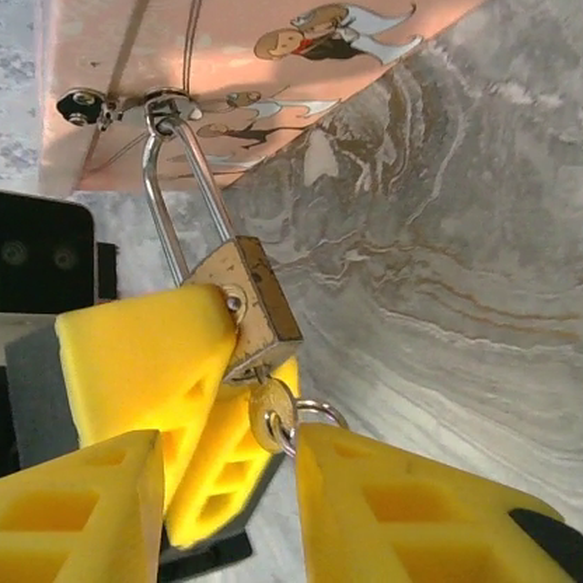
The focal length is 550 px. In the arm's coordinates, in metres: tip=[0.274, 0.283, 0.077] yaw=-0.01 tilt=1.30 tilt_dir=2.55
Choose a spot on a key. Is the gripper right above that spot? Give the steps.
Key: pixel (268, 422)
Where the gripper would land: (502, 424)
Error right in the image: about -0.024 m
Error up in the image: about 0.000 m
Image right, in the arm's axes = (cos(yaw), sin(yaw)) = (cos(-0.01), sin(-0.01)) = (1.000, -0.010)
Image up, in the arm's axes = (-sin(yaw), cos(yaw)) = (0.010, 1.000)
Move = error right * image right + error up * image up = -0.024 * (1.000, -0.010) + 0.000 * (0.010, 1.000) = (-0.024, 0.000) m
Target = tip + move = (0.274, 0.283) + (-0.024, 0.000) = (0.250, 0.283) m
Distance to move = sqrt((-0.024)^2 + 0.000^2) = 0.024 m
Lined up (within 0.02 m)? 0.024 >= 0.02, so no
